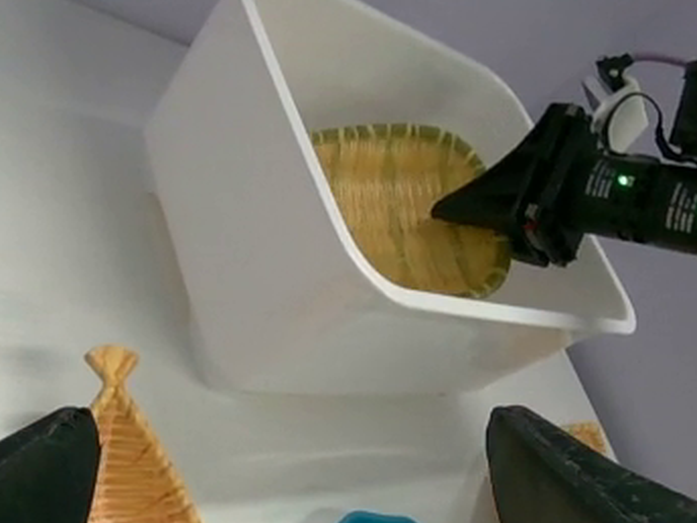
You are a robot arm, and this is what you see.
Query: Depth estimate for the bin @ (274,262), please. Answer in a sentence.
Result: The bin @ (274,262) appears at a camera distance of 44.5 centimetres.
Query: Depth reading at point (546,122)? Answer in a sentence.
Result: Point (546,122) is at a depth of 57.9 centimetres.
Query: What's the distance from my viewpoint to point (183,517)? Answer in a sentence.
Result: The z-distance from the camera to point (183,517) is 40.2 centimetres.
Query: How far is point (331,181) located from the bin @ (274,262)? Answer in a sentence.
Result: The distance of point (331,181) from the bin @ (274,262) is about 17.0 centimetres.
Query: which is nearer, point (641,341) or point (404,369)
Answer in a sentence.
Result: Weighing point (641,341) against point (404,369) for camera distance, the nearer is point (404,369).
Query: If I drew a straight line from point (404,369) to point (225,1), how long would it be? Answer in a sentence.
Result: The direct distance between point (404,369) and point (225,1) works out to 26.1 centimetres.
